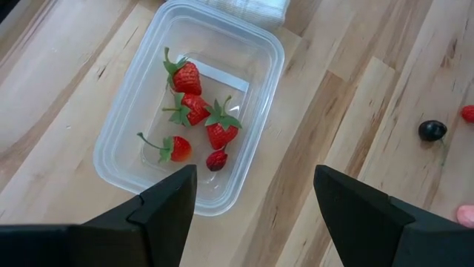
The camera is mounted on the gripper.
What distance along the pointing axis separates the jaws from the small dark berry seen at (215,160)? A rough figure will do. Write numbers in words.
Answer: twelve centimetres
